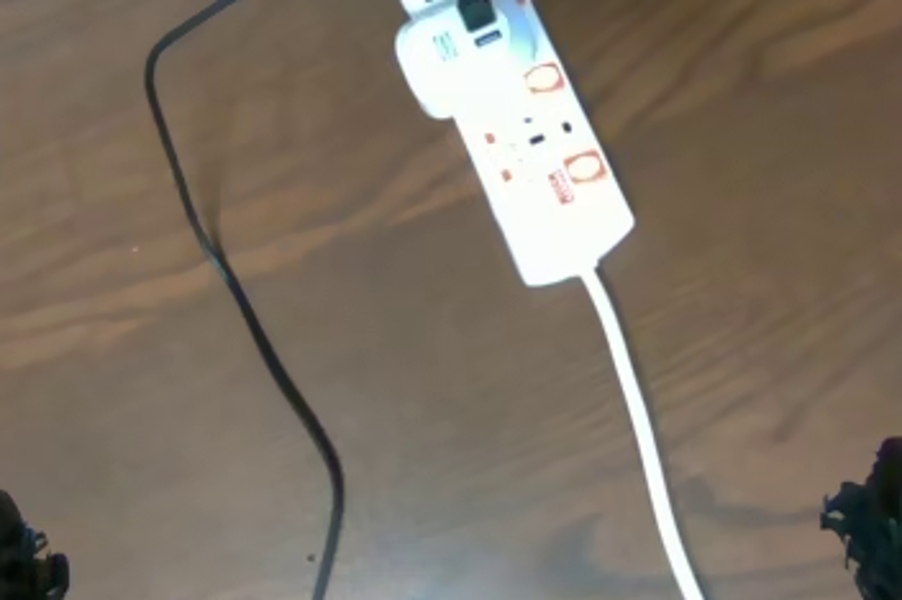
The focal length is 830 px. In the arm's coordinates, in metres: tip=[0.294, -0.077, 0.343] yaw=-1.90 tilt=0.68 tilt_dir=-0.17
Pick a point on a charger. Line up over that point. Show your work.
Charger: pixel (257, 329)
Where the gripper would land: (507, 459)
Gap right in the image ≈ -0.137 m
Gap up in the image ≈ 0.070 m
Image right, in the arm's axes = (cos(yaw), sin(yaw)) = (cos(-1.90), sin(-1.90)) = (-0.323, -0.946)
Image up, in the arm's axes = (-sin(yaw), cos(yaw)) = (0.946, -0.323)
Move = gap right × image right + gap up × image up = -0.137 × (-0.323, -0.946) + 0.070 × (0.946, -0.323) = (0.110, 0.107) m
New position = tip + move = (0.294, -0.077) + (0.110, 0.107) = (0.404, 0.030) m
Distance to move = √(0.110² + 0.107²) = 0.153 m
Already lined up (within 0.02 m)? 0.153 ≥ 0.02, so no
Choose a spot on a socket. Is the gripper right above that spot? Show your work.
Socket: pixel (518, 134)
Where the gripper would land: (507, 459)
Gap right in the image ≈ 0.010 m
Gap up in the image ≈ 0.167 m
Image right, in the arm's axes = (cos(yaw), sin(yaw)) = (cos(-1.90), sin(-1.90)) = (-0.323, -0.946)
Image up, in the arm's axes = (-sin(yaw), cos(yaw)) = (0.946, -0.323)
Move = gap right × image right + gap up × image up = 0.010 × (-0.323, -0.946) + 0.167 × (0.946, -0.323) = (0.155, -0.063) m
New position = tip + move = (0.294, -0.077) + (0.155, -0.063) = (0.449, -0.140) m
Distance to move = √(0.155² + (-0.063)²) = 0.167 m
Lined up (within 0.02 m)? 0.167 ≥ 0.02, so no
